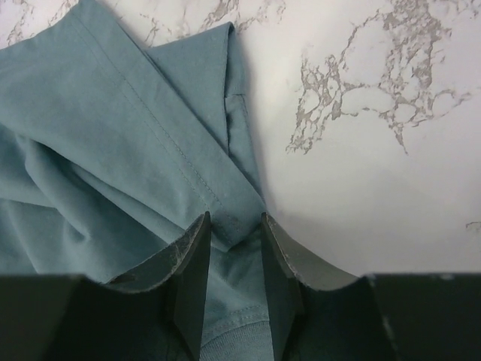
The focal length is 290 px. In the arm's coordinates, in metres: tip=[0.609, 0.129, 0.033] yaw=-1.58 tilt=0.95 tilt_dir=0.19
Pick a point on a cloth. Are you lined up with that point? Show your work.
Cloth: pixel (125, 141)
Where the gripper would land if it went straight down: (235, 222)
Error right in the picture ≈ -0.065 m
Error up in the picture ≈ 0.045 m
Picture right, in the arm's axes = (cos(yaw), sin(yaw)) = (cos(-1.58), sin(-1.58)) = (-0.009, -1.000)
Picture up, in the arm's axes = (-sin(yaw), cos(yaw)) = (1.000, -0.009)
Move = error right × picture right + error up × picture up = -0.065 × (-0.009, -1.000) + 0.045 × (1.000, -0.009) = (0.046, 0.065) m
Target = tip + move = (0.609, 0.129) + (0.046, 0.065) = (0.655, 0.194) m
Distance to move = √(0.046² + 0.065²) = 0.080 m
Lined up (within 0.02 m)? 0.080 ≥ 0.02, so no
